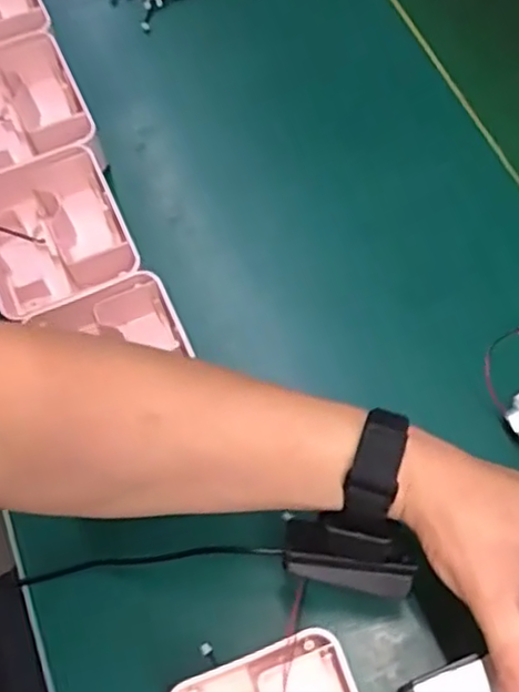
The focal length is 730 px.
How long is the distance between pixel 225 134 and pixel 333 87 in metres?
0.100

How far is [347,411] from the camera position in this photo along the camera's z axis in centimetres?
36.7

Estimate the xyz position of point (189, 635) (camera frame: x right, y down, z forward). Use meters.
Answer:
(-0.046, 0.194, 0.489)

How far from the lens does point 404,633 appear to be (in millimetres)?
432

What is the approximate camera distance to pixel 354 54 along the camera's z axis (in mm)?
629

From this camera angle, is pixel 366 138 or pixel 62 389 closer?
pixel 62 389

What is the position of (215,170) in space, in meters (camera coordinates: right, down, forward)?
(-0.033, -0.140, 0.601)

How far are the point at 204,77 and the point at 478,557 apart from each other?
485 mm

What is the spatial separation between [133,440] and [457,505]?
154 mm

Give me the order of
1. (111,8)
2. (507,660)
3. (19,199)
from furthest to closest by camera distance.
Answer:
1. (111,8)
2. (19,199)
3. (507,660)

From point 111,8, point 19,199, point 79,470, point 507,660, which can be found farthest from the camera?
point 111,8

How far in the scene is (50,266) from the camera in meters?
0.585

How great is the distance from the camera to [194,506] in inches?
14.83

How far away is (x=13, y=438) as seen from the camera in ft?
1.105

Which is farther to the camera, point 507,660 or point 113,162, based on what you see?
point 113,162

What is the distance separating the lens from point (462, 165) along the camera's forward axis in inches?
21.98

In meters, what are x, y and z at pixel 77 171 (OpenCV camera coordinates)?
(-0.135, -0.131, 0.578)

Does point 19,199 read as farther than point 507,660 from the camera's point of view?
Yes

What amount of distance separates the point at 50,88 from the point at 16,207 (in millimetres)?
146

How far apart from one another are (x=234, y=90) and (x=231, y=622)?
42.6cm

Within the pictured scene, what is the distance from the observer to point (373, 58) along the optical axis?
0.622 meters

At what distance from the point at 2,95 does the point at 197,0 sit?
201mm

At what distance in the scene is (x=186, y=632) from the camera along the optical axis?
19.23 inches
